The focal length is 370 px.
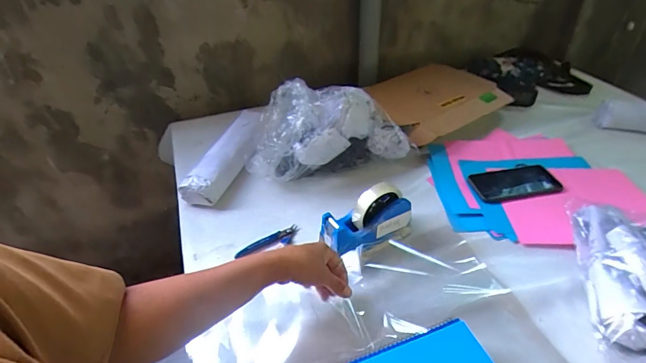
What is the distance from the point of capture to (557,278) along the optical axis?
0.574 metres

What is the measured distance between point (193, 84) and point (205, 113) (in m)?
0.085

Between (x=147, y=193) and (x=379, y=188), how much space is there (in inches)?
34.88

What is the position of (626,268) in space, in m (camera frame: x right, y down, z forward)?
(0.412, 0.119, 0.494)

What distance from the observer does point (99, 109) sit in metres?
0.979

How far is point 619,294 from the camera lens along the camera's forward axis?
0.476 meters

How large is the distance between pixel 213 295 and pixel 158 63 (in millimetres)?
772

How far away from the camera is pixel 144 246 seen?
4.049 feet

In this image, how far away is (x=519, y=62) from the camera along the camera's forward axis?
1108 millimetres

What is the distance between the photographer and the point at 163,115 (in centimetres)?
105.2

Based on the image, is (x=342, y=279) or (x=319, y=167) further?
(x=319, y=167)

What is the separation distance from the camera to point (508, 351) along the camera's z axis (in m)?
0.501

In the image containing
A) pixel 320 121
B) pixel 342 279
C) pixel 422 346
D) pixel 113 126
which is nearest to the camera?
pixel 422 346

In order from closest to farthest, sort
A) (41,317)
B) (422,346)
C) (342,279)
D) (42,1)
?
(41,317)
(422,346)
(342,279)
(42,1)

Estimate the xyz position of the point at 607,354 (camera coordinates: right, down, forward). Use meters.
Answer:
(0.362, 0.221, 0.462)

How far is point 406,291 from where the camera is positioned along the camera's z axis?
1.852ft

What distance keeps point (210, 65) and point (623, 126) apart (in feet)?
3.446

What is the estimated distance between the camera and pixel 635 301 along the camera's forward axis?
0.460 m

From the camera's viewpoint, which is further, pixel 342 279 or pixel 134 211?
pixel 134 211

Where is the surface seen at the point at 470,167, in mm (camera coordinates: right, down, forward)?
(313, -29, 779)

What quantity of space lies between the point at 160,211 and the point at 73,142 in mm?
328

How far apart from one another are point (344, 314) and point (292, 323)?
0.078 meters

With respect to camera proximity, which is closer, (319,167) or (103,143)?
(319,167)
